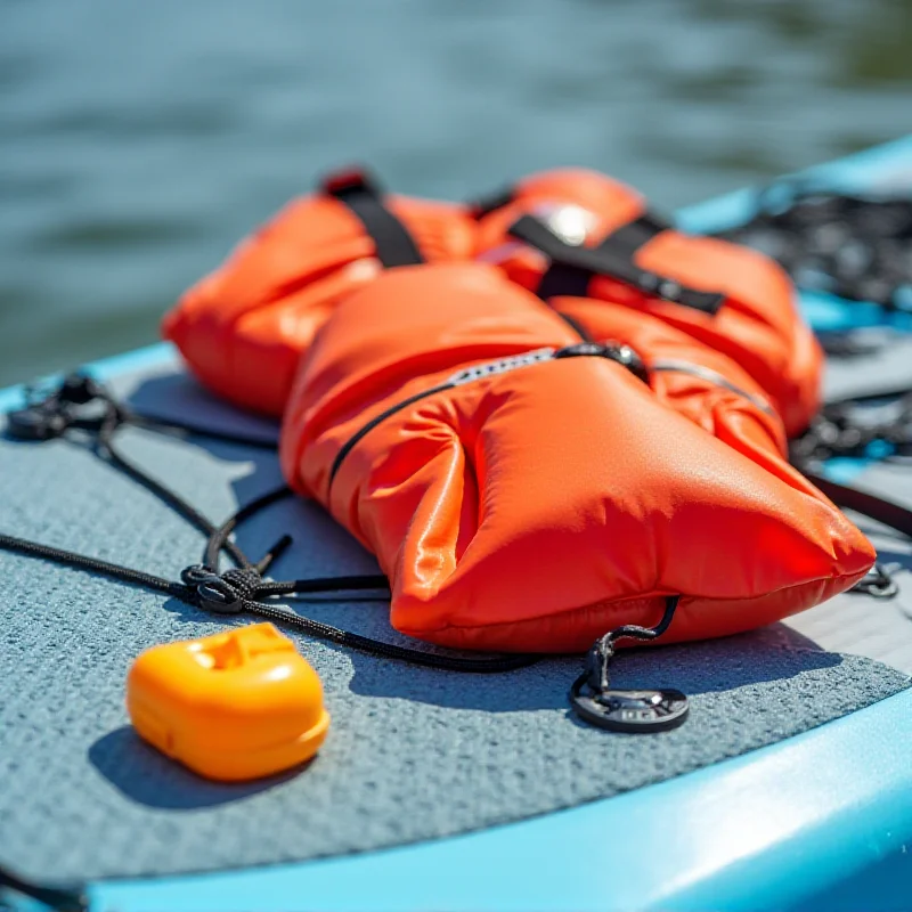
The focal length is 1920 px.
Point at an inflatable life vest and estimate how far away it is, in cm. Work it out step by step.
Position in the image: (550, 473)
Edges: (294, 387), (860, 578)
Size in the image = √((860 - 294)² + (578 - 387)²) = 597 px
Actual size ≈ 30.4 cm
Depth = focal length × actual size / size in the image = 1920 × 30.4 / 597 = 97.8 cm
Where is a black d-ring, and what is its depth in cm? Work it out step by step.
Position in the image: (628, 708)
Edges: (570, 701), (686, 715)
Size in the image = √((686 - 570)² + (715 - 701)²) = 117 px
Actual size ≈ 5.6 cm
Depth = focal length × actual size / size in the image = 1920 × 5.6 / 117 = 91.9 cm
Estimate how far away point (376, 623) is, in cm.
100.6
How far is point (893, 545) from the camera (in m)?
1.130
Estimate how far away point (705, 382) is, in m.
1.104
